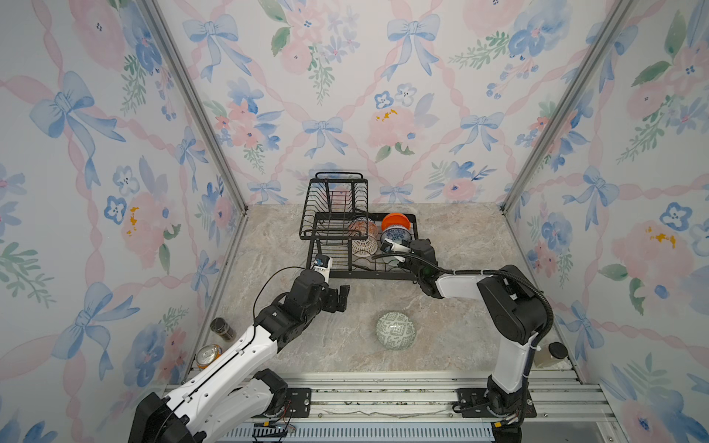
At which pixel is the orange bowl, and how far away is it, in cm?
(393, 219), 107.3 cm
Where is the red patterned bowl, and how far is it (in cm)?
(362, 226), 82.1 cm
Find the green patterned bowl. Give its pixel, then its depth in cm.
(396, 331), 87.3 cm
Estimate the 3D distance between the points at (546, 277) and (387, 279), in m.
0.585
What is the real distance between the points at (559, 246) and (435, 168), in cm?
51.9
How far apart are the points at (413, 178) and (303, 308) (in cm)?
77.9
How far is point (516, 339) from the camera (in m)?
0.512
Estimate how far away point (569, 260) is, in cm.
90.2
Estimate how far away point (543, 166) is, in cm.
104.2
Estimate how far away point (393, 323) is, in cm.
88.1
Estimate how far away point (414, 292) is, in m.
0.970
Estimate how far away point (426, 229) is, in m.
1.158
